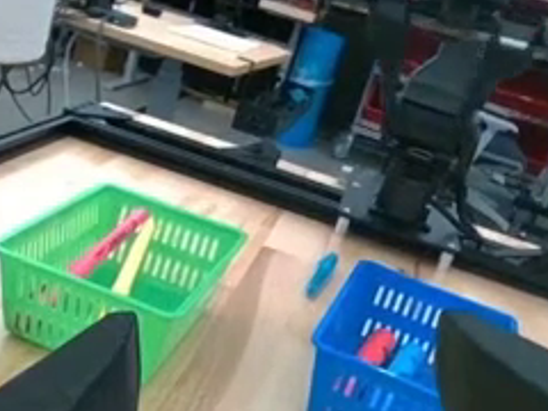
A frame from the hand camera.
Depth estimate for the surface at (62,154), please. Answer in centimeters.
73.2 cm from the camera.
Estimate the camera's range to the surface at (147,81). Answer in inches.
That's 107.7 in.
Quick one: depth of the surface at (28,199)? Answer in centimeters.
60.3 cm or so.
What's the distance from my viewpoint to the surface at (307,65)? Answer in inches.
Roughly 186.4 in.
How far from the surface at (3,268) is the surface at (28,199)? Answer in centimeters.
I'd say 20.8 cm.
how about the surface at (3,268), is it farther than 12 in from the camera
Yes
